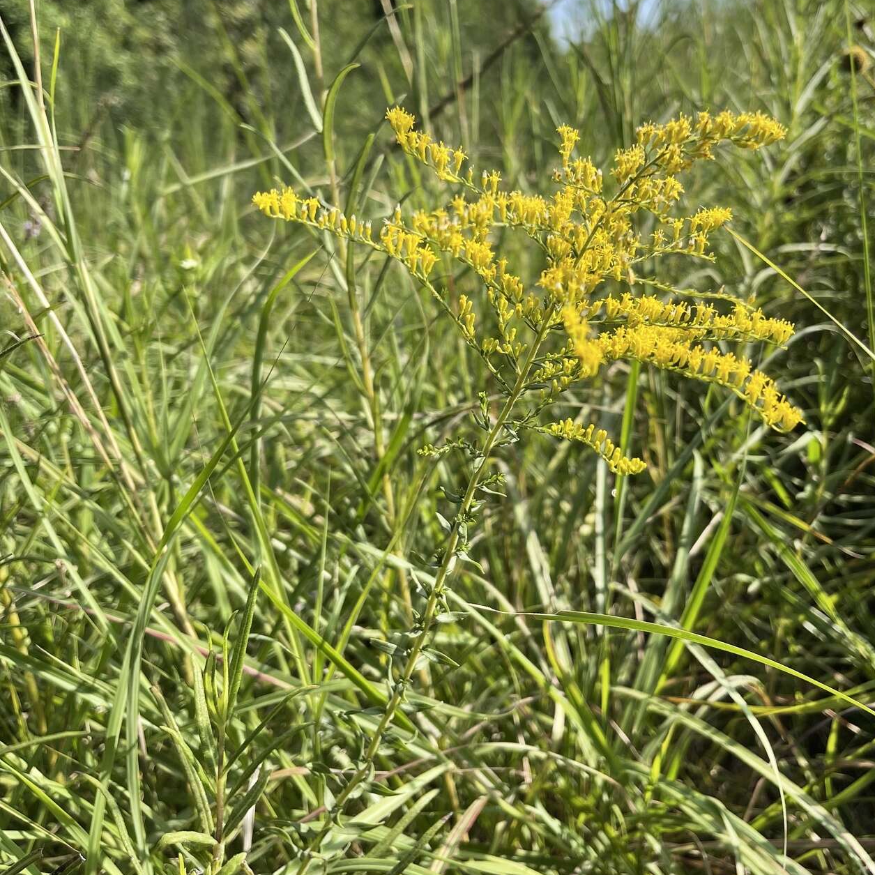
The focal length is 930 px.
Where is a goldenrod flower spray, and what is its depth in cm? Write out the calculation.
Pixel: (562, 295)
Opposite edges: (346, 792), (705, 112)
Size in pixels = sqrt((705 - 346)^2 + (792 - 112)^2) = 769 px
True size ≈ 32.4 cm
Depth = focal length * true size / size in pixels = 930 * 32.4 / 769 = 39.2 cm
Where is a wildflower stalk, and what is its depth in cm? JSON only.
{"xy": [333, 163], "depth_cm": 55.3}
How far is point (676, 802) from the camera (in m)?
0.595
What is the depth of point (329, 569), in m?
0.725
